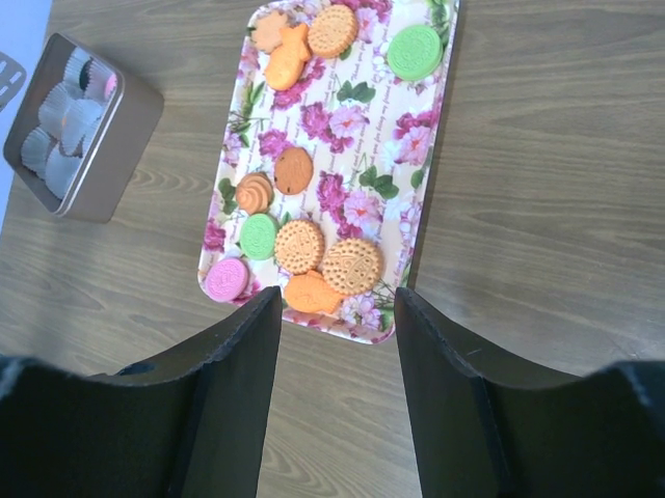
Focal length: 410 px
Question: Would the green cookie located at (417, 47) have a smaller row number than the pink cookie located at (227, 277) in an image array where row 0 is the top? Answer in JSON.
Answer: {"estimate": "yes"}

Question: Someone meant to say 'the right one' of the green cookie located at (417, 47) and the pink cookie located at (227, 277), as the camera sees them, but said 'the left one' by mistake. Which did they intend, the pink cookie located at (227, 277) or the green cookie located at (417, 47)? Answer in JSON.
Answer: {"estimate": "the green cookie"}

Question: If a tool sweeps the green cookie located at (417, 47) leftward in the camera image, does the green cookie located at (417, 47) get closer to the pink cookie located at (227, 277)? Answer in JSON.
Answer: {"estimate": "yes"}

